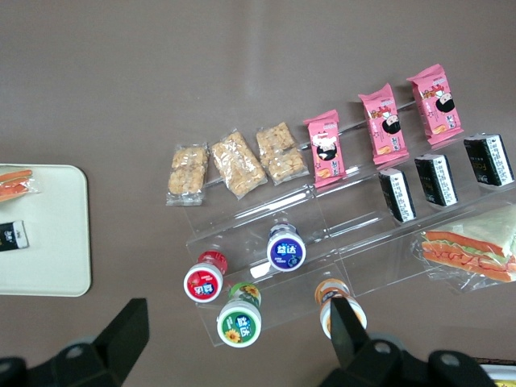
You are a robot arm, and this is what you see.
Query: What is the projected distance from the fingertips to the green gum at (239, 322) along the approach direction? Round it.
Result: 21 cm
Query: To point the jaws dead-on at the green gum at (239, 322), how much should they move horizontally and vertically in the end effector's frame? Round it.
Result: 2 cm left, 13 cm down
